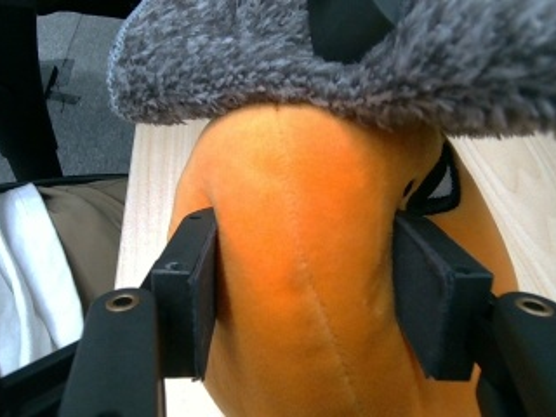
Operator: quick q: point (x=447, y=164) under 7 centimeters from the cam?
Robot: nope
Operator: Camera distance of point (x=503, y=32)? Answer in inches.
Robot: around 2.7 inches
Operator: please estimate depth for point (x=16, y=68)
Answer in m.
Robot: around 0.353 meters
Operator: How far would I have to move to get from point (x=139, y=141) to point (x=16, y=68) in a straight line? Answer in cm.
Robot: around 21.4 centimeters
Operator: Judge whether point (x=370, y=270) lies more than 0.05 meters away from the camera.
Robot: yep
